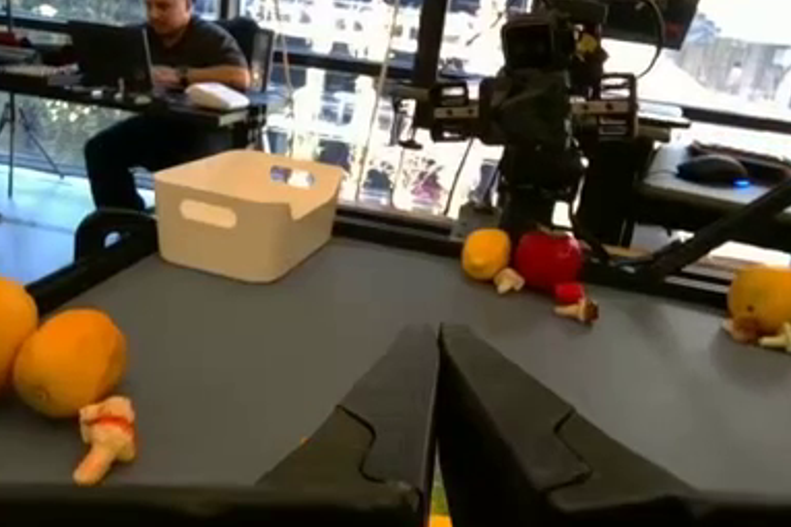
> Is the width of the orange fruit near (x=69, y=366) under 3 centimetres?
No.
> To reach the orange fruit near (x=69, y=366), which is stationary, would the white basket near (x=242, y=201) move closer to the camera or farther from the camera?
closer
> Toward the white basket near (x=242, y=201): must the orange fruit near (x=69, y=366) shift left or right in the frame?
right
